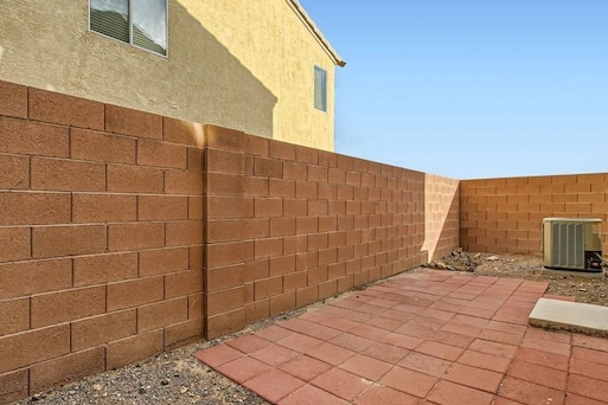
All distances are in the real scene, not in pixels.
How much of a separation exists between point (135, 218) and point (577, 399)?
294 cm

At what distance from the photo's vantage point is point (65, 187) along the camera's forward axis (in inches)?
75.8

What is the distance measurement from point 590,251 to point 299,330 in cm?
540

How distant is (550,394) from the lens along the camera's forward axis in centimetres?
203

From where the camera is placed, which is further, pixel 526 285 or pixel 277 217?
pixel 526 285

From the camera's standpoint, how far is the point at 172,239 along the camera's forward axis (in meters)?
2.50

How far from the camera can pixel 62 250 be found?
1.90m

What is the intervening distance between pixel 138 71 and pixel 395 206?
4499 mm

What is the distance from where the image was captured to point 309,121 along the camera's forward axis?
884 cm

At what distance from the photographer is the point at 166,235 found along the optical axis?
8.07 feet

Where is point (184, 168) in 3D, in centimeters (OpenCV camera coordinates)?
(-96, -27, 258)

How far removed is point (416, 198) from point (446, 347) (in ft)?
13.0

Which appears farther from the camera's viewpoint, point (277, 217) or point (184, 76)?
point (184, 76)

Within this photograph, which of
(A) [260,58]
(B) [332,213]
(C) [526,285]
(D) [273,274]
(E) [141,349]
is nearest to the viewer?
(E) [141,349]

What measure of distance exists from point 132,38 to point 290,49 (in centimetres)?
432

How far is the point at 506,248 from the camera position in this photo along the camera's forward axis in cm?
816

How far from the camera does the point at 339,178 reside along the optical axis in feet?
14.1

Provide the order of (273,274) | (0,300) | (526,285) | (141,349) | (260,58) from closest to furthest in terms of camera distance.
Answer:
1. (0,300)
2. (141,349)
3. (273,274)
4. (526,285)
5. (260,58)

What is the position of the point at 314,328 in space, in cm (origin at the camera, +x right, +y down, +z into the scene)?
(9, 117, 307)

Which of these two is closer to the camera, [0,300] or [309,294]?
[0,300]

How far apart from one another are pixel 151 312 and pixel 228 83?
16.4 ft

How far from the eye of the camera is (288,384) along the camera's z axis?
6.84 ft

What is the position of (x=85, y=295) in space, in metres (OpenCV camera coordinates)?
(-1.38, 0.59, 2.00)
